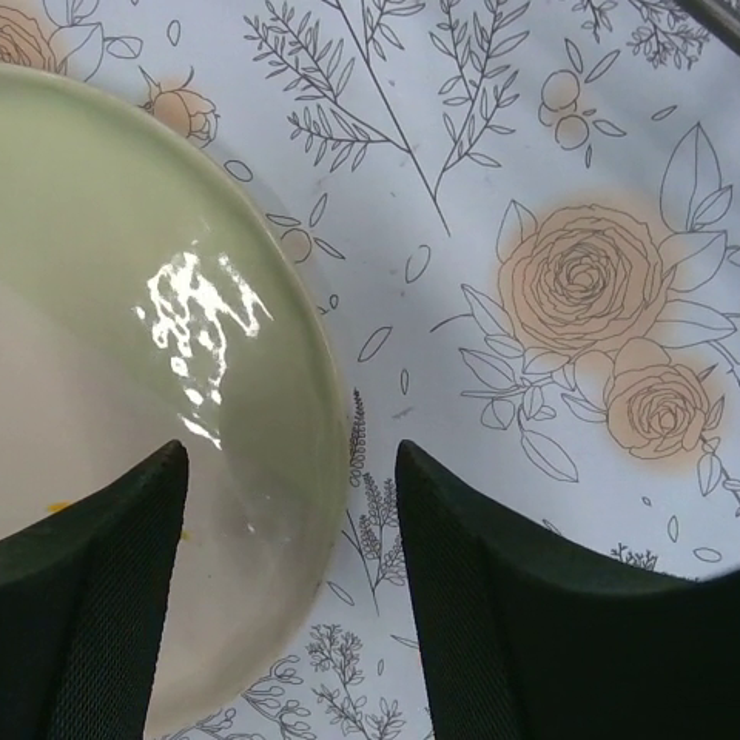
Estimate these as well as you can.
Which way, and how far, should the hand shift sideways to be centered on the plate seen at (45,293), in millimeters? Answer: left 74
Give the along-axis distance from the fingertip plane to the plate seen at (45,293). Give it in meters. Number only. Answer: 0.054
